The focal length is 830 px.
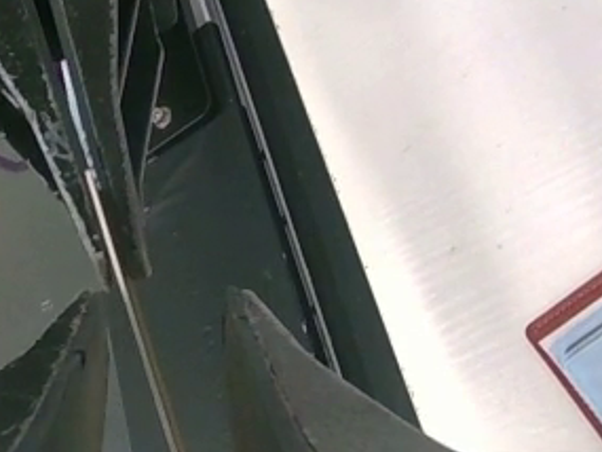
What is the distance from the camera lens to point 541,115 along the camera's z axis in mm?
382

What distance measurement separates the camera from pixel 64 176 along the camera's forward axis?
172 mm

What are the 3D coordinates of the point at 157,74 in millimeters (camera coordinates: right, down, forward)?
(-39, -41, 222)

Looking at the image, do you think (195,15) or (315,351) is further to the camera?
(195,15)

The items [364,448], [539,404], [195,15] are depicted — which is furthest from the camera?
[195,15]

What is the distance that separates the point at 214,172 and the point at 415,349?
158 millimetres

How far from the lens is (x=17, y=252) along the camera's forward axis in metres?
0.555

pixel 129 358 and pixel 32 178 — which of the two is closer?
pixel 129 358

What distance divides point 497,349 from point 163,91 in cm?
25.0

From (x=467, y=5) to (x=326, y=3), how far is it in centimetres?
8.4

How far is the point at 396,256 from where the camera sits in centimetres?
40.4

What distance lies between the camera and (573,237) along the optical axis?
36.3 centimetres

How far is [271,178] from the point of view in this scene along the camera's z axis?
0.457 m

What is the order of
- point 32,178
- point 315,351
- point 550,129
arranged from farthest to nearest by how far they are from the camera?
point 32,178 > point 315,351 > point 550,129

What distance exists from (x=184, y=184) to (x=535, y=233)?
0.203 m

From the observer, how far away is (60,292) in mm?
522

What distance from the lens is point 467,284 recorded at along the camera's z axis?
38.3cm

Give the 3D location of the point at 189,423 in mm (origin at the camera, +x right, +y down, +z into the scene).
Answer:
(-61, 106, 440)

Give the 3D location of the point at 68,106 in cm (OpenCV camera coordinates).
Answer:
(-5.0, -2.6, 17.0)

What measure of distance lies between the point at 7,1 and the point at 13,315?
418mm

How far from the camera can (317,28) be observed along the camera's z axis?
460mm

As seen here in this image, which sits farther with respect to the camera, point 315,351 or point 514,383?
point 315,351

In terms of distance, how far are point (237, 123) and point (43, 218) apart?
0.556 ft
